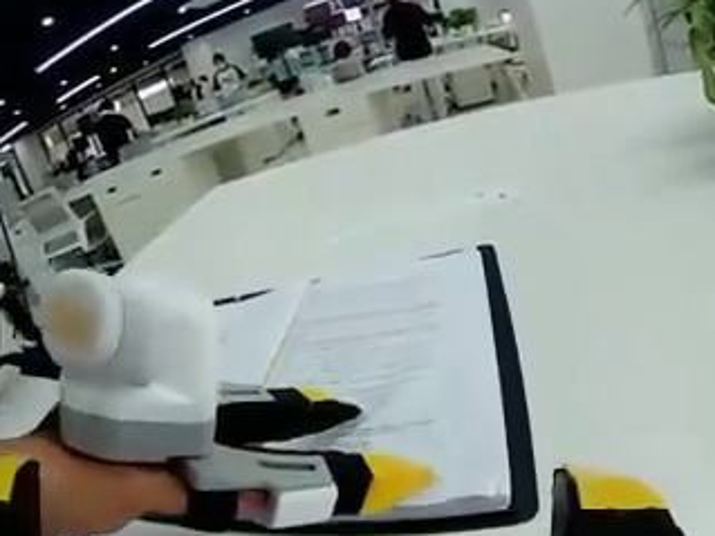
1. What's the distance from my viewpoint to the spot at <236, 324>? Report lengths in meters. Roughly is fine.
Approximately 0.49 m.
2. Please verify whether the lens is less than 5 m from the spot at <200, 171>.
yes
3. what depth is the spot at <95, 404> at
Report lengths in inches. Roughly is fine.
Estimated at 6 in.
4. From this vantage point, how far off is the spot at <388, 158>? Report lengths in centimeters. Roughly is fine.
94 cm, roughly.
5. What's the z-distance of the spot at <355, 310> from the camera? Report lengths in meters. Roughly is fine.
It's 0.43 m away.
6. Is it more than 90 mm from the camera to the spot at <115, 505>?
yes
